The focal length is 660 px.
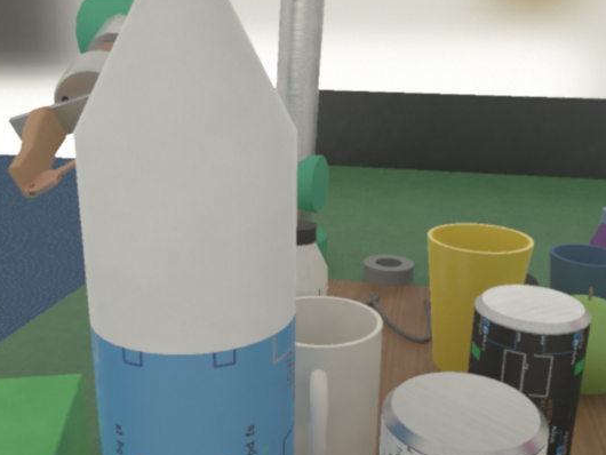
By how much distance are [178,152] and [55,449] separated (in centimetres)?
17.5

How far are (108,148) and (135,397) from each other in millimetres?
97

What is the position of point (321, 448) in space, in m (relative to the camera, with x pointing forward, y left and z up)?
(0.352, -0.010, -0.120)

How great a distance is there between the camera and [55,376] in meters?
0.379

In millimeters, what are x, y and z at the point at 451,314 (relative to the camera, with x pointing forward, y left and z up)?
(529, -120, -71)

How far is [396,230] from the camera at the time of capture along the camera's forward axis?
3.166 ft

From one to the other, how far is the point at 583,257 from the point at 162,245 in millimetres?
504

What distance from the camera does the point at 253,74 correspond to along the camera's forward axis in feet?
0.803

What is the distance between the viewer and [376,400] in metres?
0.412

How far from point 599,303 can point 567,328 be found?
17.3cm

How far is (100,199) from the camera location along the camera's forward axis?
0.239 m

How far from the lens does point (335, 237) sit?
0.928m

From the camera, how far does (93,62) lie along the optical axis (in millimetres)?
476

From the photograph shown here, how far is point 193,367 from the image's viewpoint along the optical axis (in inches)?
9.74

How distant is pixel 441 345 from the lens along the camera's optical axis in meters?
0.548

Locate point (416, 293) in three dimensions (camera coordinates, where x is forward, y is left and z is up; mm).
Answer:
(725, -126, -73)
